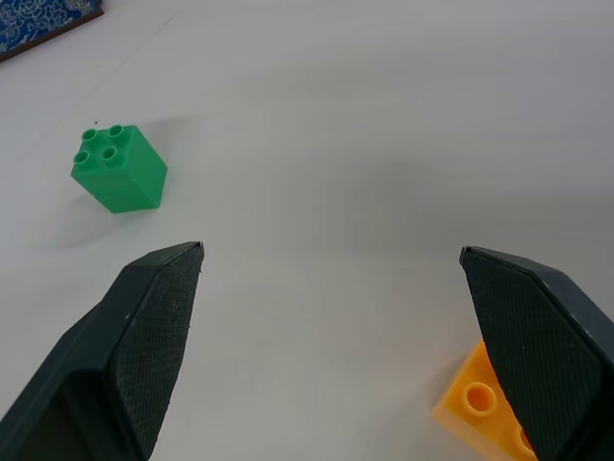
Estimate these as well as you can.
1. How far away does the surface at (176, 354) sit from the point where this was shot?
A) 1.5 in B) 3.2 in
B
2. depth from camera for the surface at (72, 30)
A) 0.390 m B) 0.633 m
A
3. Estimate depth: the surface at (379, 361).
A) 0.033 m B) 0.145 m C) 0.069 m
B
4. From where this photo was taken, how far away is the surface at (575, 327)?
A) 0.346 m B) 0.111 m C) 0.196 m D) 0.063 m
D
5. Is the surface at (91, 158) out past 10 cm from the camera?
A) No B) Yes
B
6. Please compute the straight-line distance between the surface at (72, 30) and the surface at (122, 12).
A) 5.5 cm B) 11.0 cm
A
